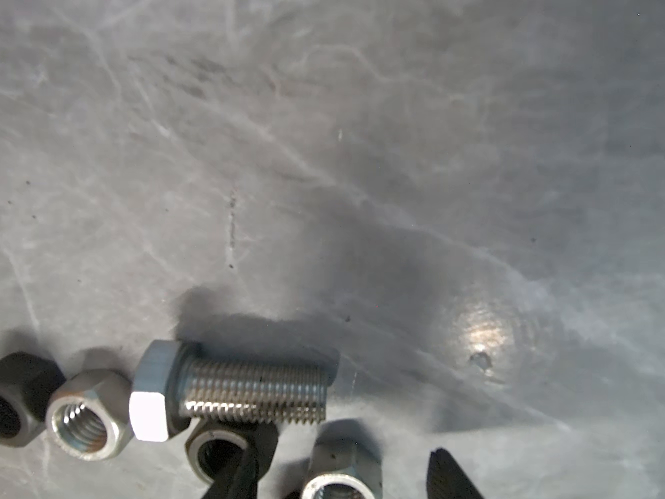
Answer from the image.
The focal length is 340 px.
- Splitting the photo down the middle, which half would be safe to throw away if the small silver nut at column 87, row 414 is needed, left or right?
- right
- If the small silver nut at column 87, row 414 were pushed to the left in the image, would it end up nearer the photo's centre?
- no
